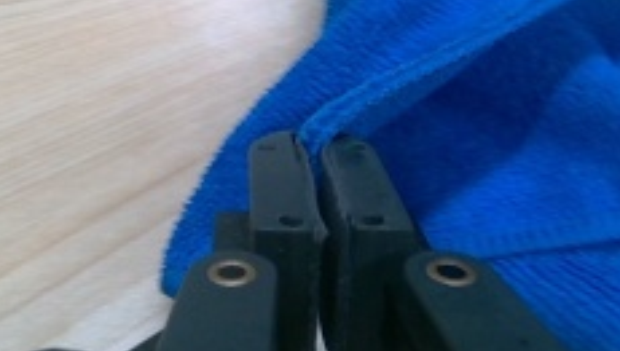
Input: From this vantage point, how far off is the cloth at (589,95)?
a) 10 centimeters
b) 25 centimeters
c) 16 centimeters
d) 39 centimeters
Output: c
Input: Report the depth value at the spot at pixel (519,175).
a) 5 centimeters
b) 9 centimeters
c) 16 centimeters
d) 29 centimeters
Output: c
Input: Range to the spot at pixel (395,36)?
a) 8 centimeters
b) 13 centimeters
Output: b
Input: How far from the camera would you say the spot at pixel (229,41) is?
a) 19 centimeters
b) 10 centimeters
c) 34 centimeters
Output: a
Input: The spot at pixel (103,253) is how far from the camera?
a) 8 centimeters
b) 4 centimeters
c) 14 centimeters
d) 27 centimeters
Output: c
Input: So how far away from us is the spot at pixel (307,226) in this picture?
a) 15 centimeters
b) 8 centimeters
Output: b
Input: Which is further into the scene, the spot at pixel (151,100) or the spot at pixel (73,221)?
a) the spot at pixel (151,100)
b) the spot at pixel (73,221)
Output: a
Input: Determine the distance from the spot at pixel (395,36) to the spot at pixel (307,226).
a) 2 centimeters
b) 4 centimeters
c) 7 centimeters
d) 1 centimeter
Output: c
